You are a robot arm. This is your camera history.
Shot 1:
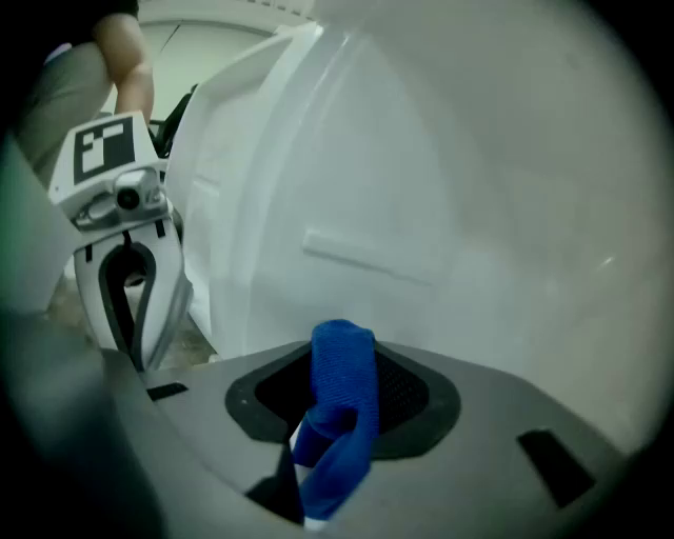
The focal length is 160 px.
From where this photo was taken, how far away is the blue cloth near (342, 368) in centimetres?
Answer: 7.4
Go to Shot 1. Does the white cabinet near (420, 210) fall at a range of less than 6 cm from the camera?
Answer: no
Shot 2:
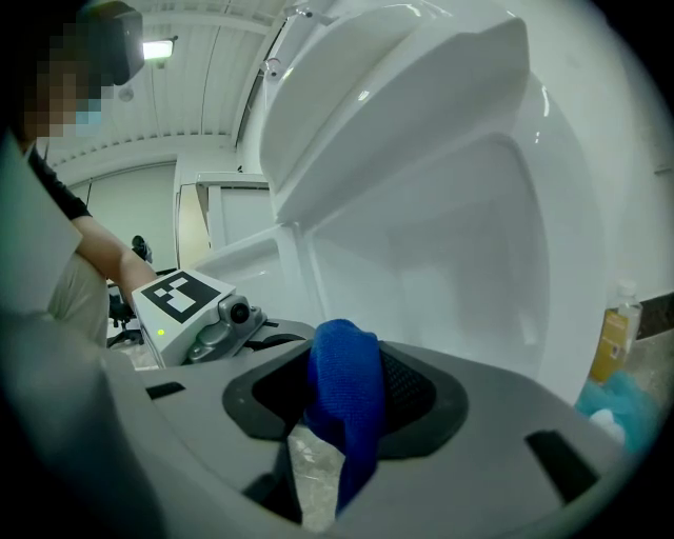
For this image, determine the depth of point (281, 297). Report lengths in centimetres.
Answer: 28.2
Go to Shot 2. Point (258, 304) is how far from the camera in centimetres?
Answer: 29.8
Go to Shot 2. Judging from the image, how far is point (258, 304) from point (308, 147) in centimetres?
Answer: 29.0
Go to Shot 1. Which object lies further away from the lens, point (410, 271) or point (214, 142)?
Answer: point (214, 142)
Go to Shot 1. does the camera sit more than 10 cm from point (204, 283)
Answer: yes
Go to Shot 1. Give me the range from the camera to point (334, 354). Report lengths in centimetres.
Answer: 8.0
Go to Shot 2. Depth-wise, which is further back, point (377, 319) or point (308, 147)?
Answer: point (377, 319)
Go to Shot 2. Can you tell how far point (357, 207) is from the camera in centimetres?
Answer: 15.6
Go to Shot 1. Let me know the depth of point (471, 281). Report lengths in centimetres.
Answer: 12.8
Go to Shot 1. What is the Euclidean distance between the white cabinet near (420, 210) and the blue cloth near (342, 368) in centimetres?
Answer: 12.3
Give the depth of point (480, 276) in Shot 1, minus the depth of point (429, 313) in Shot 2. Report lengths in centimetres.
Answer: -15.0
